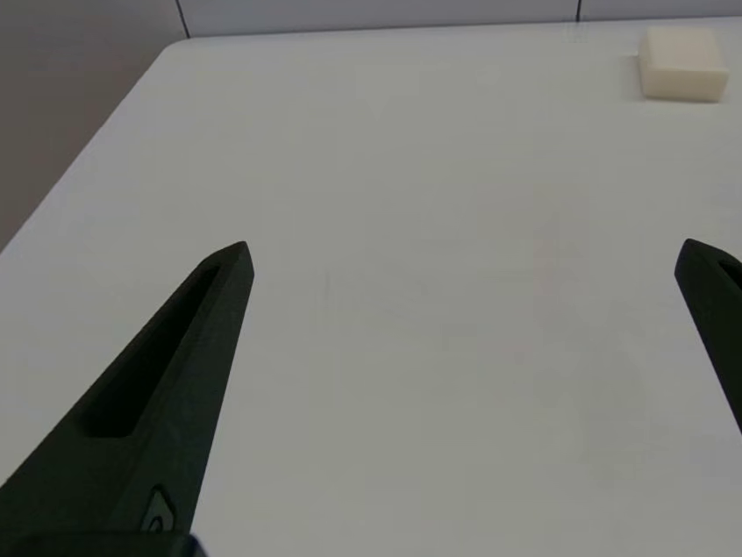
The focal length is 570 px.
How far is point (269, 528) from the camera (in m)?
0.225
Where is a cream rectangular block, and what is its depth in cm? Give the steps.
Position in the image: (681, 64)
Edge pixels: (638, 64), (724, 64)
Size in pixels = 724 - 638 = 86 px
Actual size ~ 6.4 cm
Depth = focal length * actual size / size in pixels = 570 * 6.4 / 86 = 42.4 cm
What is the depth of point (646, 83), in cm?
45.0
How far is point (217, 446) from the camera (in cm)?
25.2
